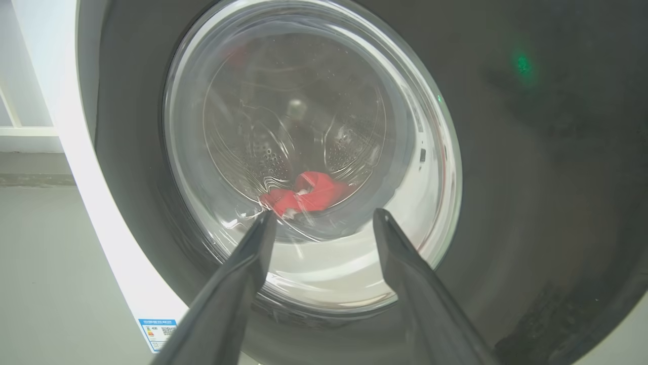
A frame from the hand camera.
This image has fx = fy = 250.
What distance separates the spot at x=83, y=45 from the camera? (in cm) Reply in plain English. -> The spot at x=83, y=45 appears at a camera distance of 22.8cm.
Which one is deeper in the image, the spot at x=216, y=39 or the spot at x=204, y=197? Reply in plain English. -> Out of the spot at x=204, y=197 and the spot at x=216, y=39, the one further from the camera is the spot at x=204, y=197.
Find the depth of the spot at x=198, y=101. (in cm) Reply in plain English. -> The estimated depth of the spot at x=198, y=101 from the camera is 31.8cm.
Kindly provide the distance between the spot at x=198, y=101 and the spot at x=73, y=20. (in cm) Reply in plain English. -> A straight line from the spot at x=198, y=101 to the spot at x=73, y=20 would be 13.6cm long.
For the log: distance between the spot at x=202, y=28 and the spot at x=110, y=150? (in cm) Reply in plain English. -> The spot at x=202, y=28 and the spot at x=110, y=150 sit about 17.0cm from each other.
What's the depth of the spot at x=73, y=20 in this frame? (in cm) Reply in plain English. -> From the lens, the spot at x=73, y=20 is about 22.9cm away.
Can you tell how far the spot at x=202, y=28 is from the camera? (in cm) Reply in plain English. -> From the viewpoint of this photo, the spot at x=202, y=28 is 26.8cm away.
